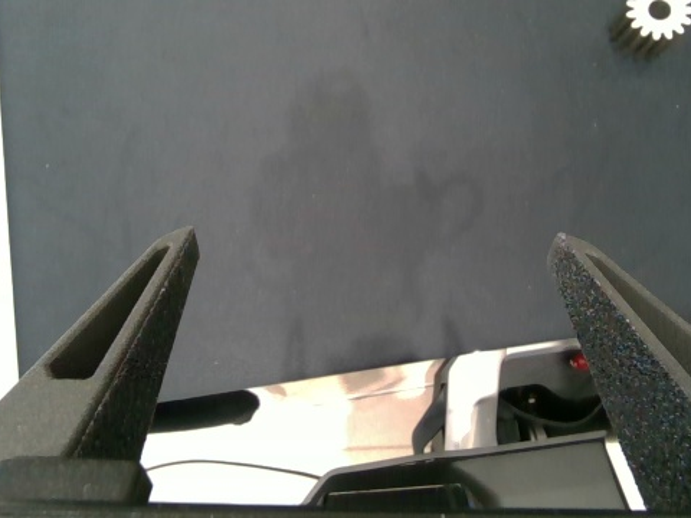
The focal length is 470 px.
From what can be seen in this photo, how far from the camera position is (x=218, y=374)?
325mm

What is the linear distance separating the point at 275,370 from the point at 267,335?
0.081 ft

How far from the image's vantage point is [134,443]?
8.3 centimetres

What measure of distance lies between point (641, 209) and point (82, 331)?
35.3 cm

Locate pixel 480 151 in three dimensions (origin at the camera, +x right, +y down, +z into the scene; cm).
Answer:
(9.5, -7.6, 33.4)

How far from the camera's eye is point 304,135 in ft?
1.118

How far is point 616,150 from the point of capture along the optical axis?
33.0 cm

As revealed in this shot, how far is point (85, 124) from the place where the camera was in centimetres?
34.7

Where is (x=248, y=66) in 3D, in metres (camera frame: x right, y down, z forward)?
(-0.073, -0.144, 0.348)

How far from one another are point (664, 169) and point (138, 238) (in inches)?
14.79

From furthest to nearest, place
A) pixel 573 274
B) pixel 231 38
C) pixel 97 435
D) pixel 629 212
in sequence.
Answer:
pixel 231 38 > pixel 629 212 > pixel 573 274 > pixel 97 435

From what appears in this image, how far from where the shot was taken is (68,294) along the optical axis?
0.333 m

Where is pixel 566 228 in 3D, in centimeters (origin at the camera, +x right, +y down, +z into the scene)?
(15.3, -2.1, 32.7)

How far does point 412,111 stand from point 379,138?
3.1 centimetres

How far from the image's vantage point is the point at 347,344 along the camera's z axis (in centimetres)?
32.4

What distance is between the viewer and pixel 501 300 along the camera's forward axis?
12.74 inches

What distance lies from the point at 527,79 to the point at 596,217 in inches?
4.34

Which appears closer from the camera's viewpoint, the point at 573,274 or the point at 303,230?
the point at 573,274

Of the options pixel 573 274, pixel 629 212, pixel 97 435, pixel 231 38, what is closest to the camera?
pixel 97 435

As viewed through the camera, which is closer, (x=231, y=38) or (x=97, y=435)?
(x=97, y=435)

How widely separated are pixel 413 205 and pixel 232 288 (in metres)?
0.142

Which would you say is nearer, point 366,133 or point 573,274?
point 573,274

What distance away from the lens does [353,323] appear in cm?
32.6
